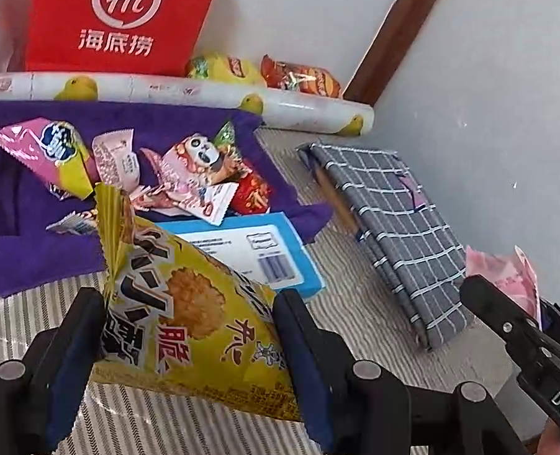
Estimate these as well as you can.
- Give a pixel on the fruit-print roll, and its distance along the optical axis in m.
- (102, 94), 0.395 m
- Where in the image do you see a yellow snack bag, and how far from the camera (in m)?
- (195, 308), 0.102 m
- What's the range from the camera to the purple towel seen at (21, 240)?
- Roughly 0.241 m
